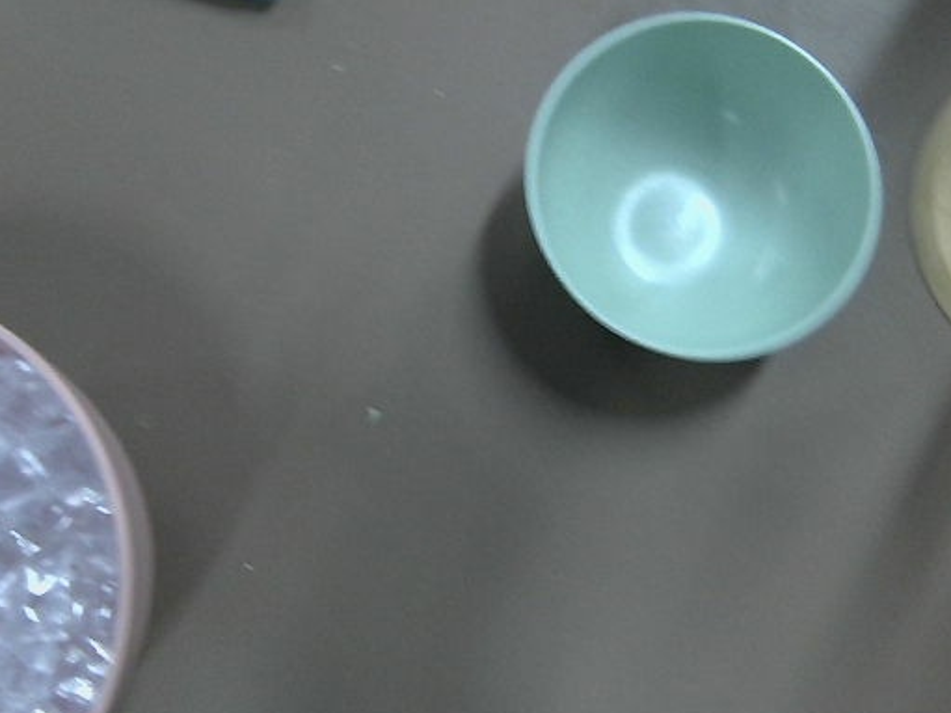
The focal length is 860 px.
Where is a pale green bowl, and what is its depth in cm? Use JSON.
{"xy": [704, 170], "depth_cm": 37.3}
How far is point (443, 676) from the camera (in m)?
0.358
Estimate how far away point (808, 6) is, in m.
0.394
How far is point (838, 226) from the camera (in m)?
0.338
